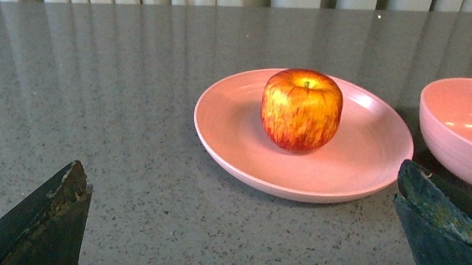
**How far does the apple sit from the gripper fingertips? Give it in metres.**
0.213

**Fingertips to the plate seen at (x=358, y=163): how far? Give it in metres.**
0.260

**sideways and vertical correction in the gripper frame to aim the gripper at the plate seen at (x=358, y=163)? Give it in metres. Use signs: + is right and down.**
(0.128, 0.150)

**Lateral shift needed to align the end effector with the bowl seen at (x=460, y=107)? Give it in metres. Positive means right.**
0.244

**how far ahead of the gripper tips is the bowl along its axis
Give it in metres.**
0.225

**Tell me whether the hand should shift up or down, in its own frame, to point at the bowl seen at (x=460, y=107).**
down

